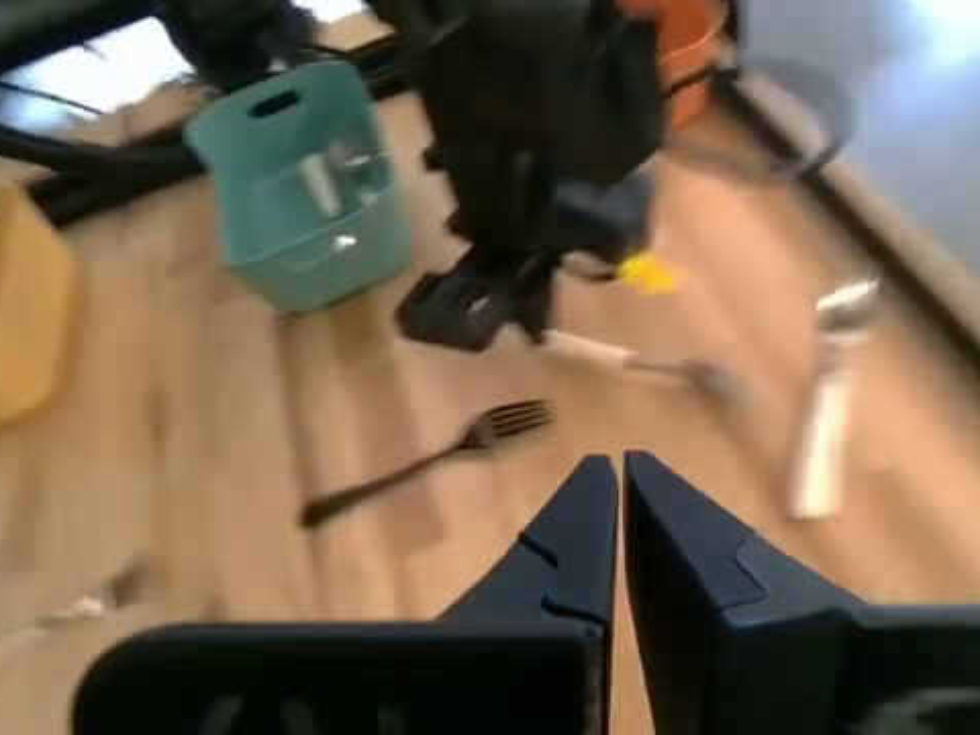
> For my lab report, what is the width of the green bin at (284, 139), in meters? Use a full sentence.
The breadth of the green bin at (284, 139) is about 0.142 m.
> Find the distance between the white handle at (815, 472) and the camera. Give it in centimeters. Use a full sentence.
The white handle at (815, 472) lies at roughly 37.1 cm from the camera.
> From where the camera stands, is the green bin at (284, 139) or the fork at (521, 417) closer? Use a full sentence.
Out of the green bin at (284, 139) and the fork at (521, 417), closest to the camera is the fork.
